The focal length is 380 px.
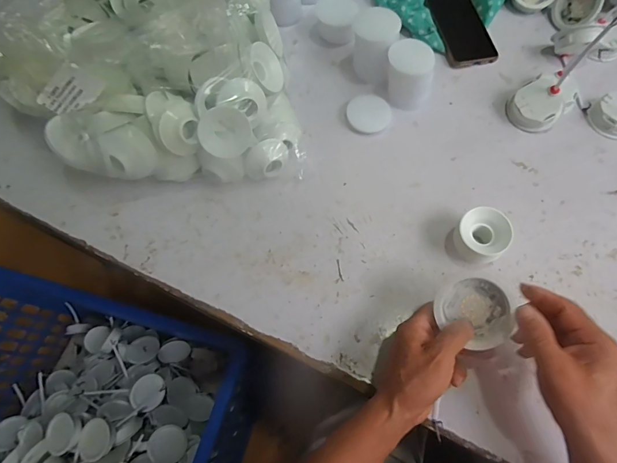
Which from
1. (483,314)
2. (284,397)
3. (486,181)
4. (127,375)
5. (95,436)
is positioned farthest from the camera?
(284,397)

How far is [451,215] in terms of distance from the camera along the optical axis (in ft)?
1.476

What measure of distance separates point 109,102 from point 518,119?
501 mm

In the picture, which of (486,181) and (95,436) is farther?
(95,436)

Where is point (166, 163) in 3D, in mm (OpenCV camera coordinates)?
(-160, -78, 448)

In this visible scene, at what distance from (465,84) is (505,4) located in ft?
0.618

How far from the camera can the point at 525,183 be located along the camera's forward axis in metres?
0.460

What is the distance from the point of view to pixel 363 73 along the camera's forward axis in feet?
1.760

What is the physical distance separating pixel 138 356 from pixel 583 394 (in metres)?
0.910

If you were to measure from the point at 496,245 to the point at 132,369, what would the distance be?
2.726 ft

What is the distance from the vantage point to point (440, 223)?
44.7cm

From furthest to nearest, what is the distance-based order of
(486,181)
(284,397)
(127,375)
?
(284,397)
(127,375)
(486,181)

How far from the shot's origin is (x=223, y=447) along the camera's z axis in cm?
86.4

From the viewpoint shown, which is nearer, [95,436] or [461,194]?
[461,194]

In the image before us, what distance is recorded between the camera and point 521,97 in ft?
1.573

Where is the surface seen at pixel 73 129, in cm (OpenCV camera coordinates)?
(-23.8, -10.4, 41.2)

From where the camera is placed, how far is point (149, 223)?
0.478 metres

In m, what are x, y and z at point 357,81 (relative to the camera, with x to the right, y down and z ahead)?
(0.074, -0.221, 0.547)

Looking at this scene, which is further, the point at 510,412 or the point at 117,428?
the point at 117,428

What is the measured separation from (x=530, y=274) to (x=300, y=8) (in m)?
0.520

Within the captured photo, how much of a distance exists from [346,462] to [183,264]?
0.278m

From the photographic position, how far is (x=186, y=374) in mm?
991

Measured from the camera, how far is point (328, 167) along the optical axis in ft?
1.604
